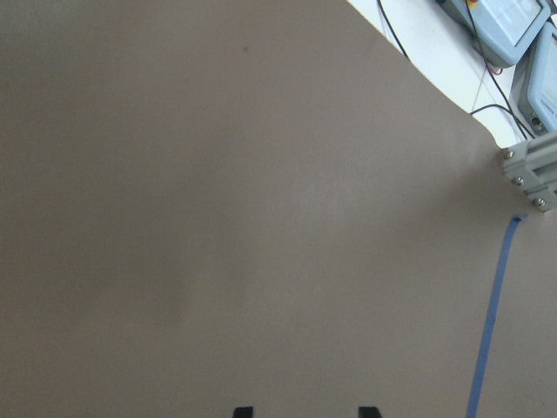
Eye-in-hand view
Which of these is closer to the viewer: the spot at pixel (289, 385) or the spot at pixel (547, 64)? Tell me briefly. That's the spot at pixel (289, 385).
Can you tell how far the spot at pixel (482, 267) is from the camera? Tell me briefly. Estimated at 0.340 meters.
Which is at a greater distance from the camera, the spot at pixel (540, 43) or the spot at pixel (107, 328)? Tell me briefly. It would be the spot at pixel (540, 43).
